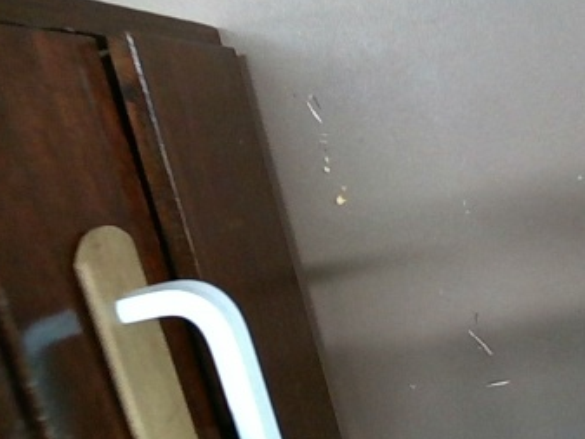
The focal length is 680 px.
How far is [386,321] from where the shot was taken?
34.2cm

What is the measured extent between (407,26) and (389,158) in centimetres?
6.2

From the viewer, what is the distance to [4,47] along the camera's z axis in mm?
176

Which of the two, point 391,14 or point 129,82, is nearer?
point 129,82

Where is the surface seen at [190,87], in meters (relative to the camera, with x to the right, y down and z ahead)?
(-0.038, -0.050, 0.264)

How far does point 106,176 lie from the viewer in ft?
0.679

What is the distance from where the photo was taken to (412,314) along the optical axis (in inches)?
13.27

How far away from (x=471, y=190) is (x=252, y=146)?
0.106 m

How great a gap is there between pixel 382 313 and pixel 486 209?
7.5 centimetres

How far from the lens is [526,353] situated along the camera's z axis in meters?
0.325

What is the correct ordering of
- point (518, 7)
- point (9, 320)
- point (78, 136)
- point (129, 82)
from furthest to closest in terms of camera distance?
point (518, 7) → point (129, 82) → point (78, 136) → point (9, 320)

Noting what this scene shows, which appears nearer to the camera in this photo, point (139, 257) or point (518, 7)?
point (139, 257)

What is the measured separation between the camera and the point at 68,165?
190 mm

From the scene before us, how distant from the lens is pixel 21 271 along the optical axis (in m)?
0.163

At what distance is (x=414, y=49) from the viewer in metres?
0.310

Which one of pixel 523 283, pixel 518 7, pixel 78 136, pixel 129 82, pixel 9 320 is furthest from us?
pixel 523 283

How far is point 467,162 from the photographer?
31.4 cm

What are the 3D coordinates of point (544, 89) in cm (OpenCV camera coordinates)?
(11.5, -6.0, 29.8)

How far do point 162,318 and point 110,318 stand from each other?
0.024m

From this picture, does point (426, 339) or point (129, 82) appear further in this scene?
point (426, 339)

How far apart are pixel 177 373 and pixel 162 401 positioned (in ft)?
0.041

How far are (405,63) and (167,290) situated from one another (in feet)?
0.584

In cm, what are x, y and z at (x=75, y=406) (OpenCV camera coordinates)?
(-5.2, 4.6, 16.9)
